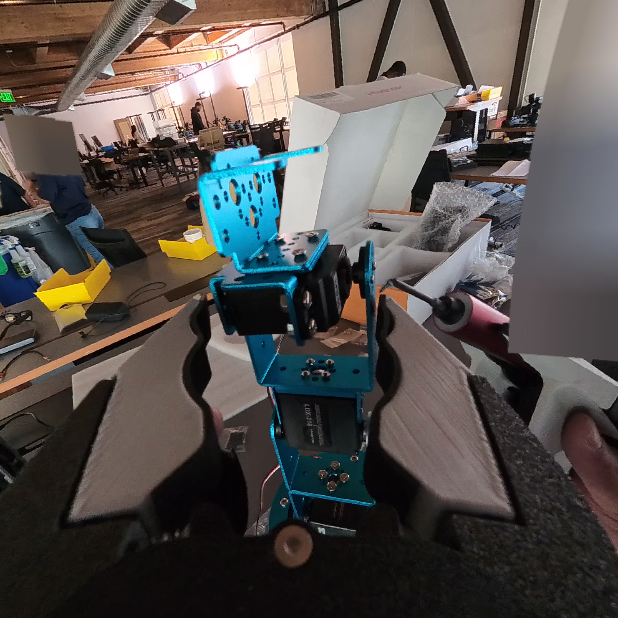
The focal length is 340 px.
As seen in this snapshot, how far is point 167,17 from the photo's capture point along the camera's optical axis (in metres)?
4.247

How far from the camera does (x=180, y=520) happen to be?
65 millimetres

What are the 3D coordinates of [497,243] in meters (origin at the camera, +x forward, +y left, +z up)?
(1.466, -0.786, 0.268)

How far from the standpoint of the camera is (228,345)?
560 mm

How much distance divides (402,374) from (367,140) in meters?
0.658

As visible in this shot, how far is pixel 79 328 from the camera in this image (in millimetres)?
1284

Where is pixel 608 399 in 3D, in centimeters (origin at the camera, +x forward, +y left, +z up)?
(15.9, -13.9, -4.3)

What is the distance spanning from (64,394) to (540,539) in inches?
26.48

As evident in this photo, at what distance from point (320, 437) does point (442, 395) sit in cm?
10.4

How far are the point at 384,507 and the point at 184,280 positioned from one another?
1600 millimetres

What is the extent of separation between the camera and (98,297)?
59.53 inches

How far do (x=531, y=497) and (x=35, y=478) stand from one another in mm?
94

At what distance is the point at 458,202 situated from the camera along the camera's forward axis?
2.236 feet

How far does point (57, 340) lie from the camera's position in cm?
123.5

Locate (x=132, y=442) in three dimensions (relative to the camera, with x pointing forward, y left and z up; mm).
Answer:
(69, 38, -29)

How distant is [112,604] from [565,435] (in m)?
0.200

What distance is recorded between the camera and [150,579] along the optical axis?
45mm

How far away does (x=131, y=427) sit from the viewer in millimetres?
72
